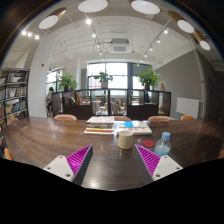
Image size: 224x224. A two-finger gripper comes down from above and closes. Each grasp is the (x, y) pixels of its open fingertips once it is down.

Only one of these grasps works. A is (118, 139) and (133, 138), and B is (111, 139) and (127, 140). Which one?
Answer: A

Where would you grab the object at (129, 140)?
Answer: [[118, 137], [133, 138]]

